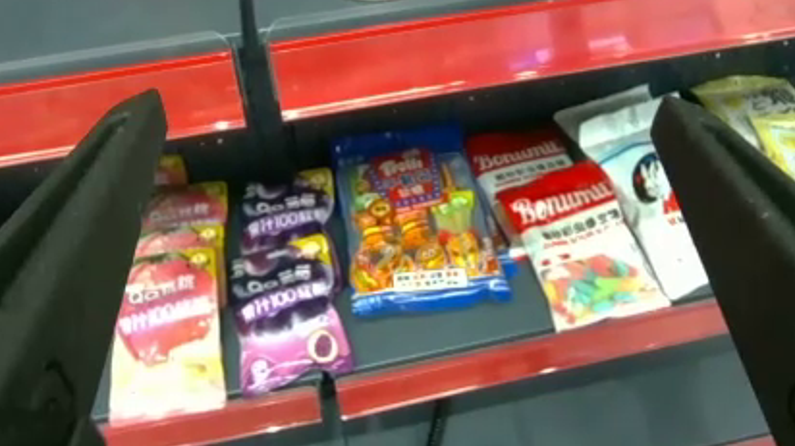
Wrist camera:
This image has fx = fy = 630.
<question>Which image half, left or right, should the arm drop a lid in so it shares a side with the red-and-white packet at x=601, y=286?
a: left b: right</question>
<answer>b</answer>
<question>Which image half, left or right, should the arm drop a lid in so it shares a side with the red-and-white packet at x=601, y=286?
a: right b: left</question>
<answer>a</answer>
